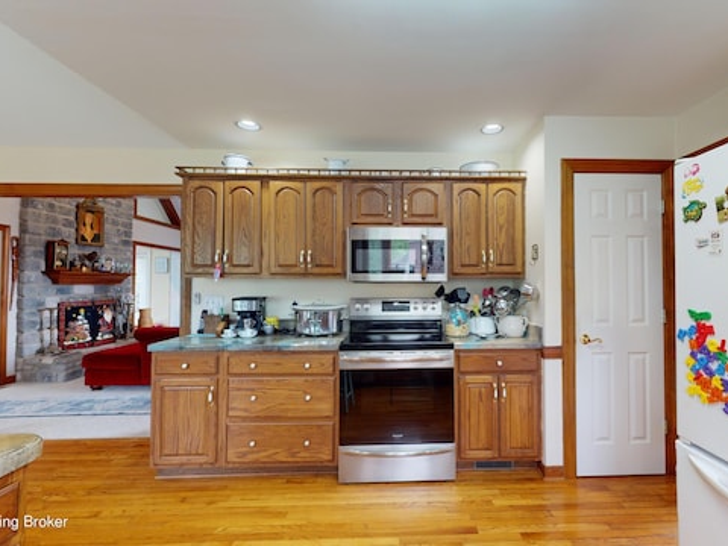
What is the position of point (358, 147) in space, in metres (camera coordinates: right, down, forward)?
(-0.02, -1.02, 3.31)

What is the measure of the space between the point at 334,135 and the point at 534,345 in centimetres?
209

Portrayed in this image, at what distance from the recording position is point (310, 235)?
3132 mm

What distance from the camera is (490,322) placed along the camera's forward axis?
9.59 feet

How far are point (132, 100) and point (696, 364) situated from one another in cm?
321

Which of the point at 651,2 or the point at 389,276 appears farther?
the point at 389,276

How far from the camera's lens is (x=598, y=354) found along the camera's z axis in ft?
8.37

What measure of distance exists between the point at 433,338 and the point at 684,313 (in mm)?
1756

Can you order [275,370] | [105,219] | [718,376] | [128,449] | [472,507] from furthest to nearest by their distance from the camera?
[105,219] → [128,449] → [275,370] → [472,507] → [718,376]

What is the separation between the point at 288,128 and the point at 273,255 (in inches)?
36.8

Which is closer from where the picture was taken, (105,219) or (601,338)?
(601,338)

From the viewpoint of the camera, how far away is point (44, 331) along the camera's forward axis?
20.0ft

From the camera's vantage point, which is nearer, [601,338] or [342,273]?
[601,338]

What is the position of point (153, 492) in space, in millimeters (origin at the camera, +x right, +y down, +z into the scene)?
(-1280, 1361, 2675)

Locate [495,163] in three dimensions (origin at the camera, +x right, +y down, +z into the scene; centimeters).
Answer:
(107, -88, 315)

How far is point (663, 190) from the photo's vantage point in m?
2.50

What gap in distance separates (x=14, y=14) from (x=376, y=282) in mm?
2417

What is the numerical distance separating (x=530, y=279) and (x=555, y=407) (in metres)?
0.90

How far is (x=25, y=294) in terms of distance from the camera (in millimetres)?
5905

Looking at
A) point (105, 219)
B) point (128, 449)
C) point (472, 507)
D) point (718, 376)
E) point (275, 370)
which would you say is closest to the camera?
point (718, 376)

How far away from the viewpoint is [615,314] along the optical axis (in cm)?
254

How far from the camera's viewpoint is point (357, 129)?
9.65 ft

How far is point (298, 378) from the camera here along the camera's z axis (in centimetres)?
272
